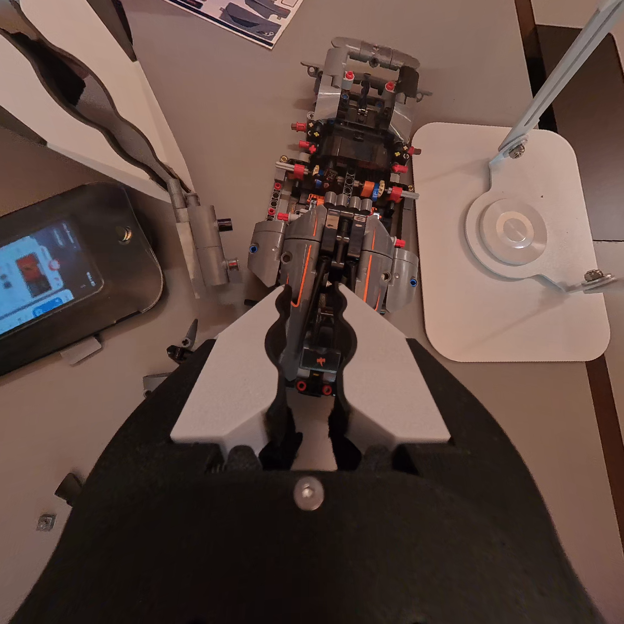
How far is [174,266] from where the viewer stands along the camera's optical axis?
21.2cm

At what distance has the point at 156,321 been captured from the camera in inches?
8.00

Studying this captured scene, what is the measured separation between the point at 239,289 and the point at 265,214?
0.070 meters

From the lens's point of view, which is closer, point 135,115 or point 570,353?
point 135,115

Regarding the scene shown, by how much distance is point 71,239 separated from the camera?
19.1 cm

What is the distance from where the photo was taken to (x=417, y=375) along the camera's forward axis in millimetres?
80

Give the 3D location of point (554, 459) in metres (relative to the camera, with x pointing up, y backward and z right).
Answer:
(-0.119, -0.211, 0.195)

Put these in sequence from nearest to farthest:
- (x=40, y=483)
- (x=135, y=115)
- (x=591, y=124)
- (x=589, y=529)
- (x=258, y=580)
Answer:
(x=258, y=580), (x=135, y=115), (x=40, y=483), (x=589, y=529), (x=591, y=124)

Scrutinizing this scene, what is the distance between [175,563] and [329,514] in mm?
25

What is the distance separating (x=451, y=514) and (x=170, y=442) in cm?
6.0

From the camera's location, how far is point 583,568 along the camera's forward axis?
19.8cm

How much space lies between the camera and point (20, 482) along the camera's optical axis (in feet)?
0.580

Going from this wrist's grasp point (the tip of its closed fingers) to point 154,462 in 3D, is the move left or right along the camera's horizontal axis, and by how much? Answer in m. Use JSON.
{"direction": "left", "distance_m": 0.035}

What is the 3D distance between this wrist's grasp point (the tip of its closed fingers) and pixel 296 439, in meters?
0.120

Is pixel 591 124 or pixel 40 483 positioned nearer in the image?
pixel 40 483

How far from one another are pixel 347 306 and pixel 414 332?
0.428 feet

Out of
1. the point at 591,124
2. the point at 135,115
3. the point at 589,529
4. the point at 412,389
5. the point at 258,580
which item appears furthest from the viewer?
the point at 591,124

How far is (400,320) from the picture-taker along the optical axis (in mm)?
220

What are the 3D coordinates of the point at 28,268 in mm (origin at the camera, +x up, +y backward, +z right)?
(30, -185, -200)

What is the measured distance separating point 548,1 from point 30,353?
61.2cm

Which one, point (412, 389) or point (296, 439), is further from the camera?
point (296, 439)

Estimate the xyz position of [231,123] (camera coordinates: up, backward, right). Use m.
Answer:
(0.172, -0.238, -0.073)

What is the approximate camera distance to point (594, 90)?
282 mm

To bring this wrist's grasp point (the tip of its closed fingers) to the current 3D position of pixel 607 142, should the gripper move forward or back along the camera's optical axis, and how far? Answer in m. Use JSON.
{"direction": "forward", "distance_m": 0.119}

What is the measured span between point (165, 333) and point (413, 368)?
0.188m

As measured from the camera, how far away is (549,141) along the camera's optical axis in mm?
260

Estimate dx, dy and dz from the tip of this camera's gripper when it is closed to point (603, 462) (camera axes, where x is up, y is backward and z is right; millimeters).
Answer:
(-138, -61, 237)
